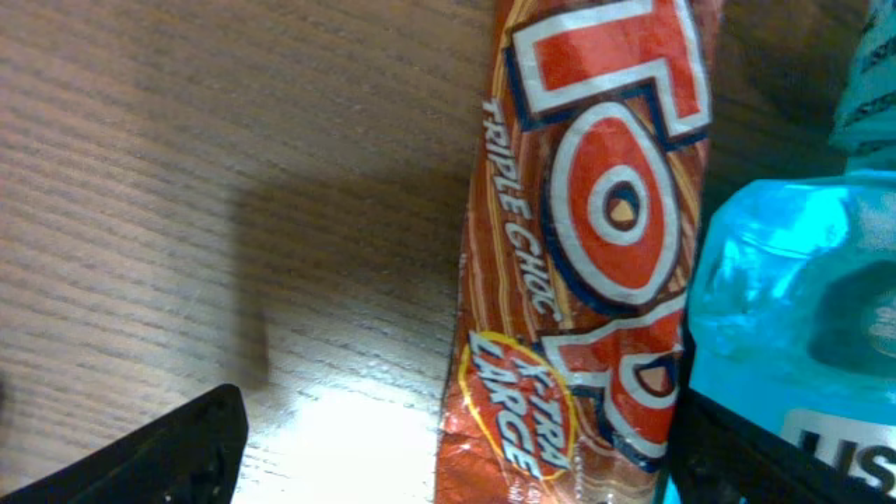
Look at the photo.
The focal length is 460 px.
### the move, not forward, that aims the claw at the orange-red snack packet?
right: 22 mm, up: 45 mm

